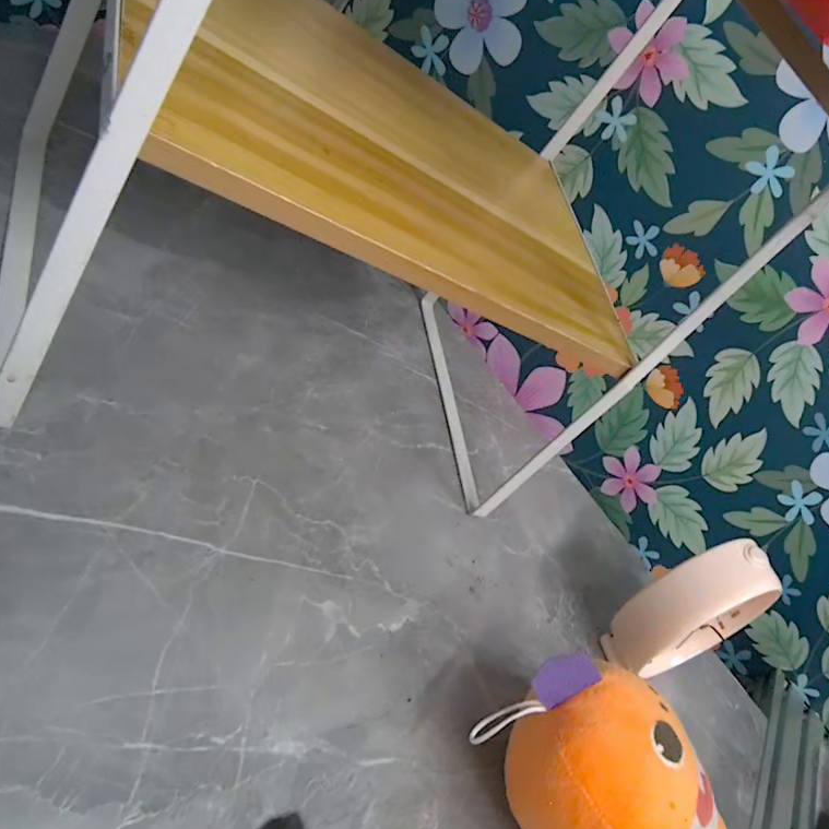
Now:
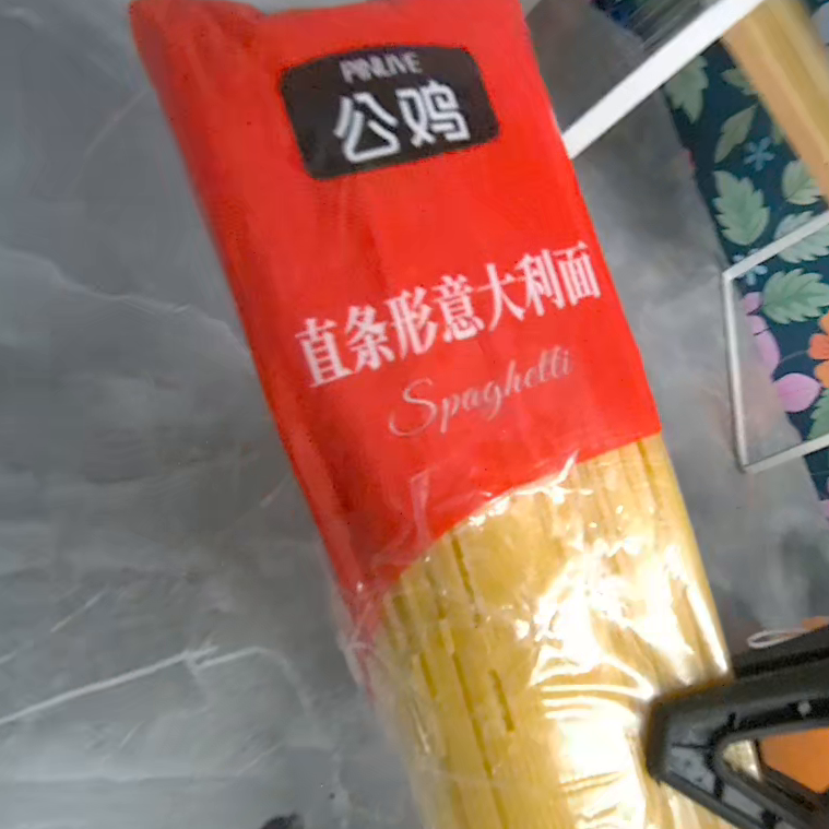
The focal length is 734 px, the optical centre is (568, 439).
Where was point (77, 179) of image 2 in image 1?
out of view
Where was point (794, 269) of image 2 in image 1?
hidden
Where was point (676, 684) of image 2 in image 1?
out of view
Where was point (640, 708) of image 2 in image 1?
out of view
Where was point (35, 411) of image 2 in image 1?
out of view
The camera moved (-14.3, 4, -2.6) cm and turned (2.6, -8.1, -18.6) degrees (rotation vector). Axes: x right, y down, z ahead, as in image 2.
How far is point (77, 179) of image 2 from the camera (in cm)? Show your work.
In image 1: out of view, so can't triangulate
Depth ≈ 23.0 cm
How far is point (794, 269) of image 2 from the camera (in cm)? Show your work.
In image 1: hidden, so can't triangulate
Depth ≈ 73.2 cm
